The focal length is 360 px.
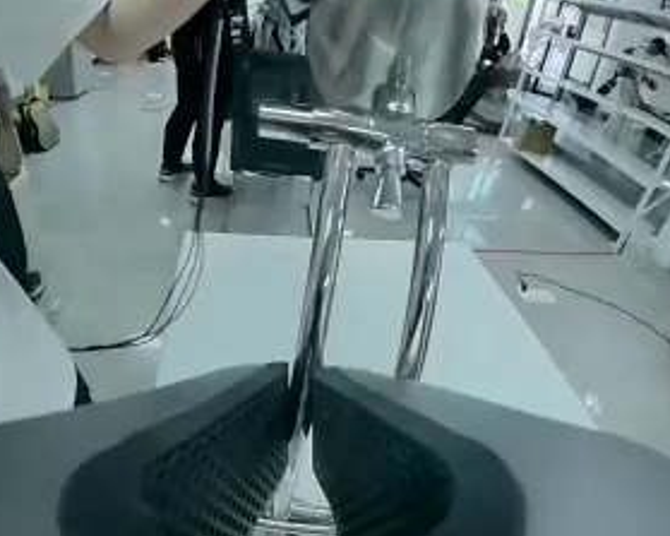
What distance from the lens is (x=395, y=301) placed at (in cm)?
66.6

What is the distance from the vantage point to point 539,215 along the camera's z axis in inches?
111.81

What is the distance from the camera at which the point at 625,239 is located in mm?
2637

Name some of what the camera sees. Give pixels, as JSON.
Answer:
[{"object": "chrome stem", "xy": [318, 277]}]

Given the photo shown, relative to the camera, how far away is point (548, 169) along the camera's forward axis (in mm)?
3300
